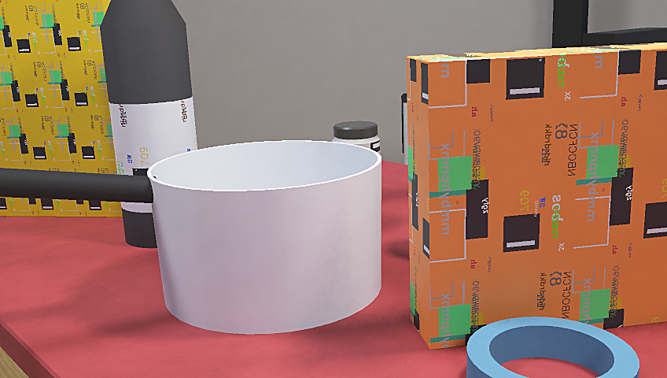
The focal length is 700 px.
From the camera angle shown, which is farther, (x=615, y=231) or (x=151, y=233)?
(x=151, y=233)

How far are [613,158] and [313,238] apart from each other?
0.222 meters

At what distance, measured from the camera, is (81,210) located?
2.893 ft

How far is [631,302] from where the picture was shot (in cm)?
52.1

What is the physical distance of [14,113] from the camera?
863 millimetres

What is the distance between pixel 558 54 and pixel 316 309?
0.257 meters

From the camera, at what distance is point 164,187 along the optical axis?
540 mm

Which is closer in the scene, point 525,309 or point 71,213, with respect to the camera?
point 525,309

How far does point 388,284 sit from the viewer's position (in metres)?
0.626

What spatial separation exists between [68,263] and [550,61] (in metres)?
0.512

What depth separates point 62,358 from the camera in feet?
1.688

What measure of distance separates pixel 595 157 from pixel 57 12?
635 millimetres

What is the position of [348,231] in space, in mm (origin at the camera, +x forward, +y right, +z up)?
(547, 11, -33)

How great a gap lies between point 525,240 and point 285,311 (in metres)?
0.187

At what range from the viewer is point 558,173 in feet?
1.596

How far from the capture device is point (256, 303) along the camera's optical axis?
534mm

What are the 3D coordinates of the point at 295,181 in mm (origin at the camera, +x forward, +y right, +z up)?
(706, -39, 8)

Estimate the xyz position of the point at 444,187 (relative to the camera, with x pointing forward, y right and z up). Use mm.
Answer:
(475, 75, 1)

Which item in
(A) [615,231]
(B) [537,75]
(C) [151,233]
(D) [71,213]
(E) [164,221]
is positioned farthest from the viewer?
(D) [71,213]

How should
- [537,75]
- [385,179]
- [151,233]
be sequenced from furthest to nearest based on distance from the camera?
[385,179] > [151,233] > [537,75]

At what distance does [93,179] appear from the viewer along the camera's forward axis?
546 mm

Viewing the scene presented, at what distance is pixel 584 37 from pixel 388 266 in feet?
7.329
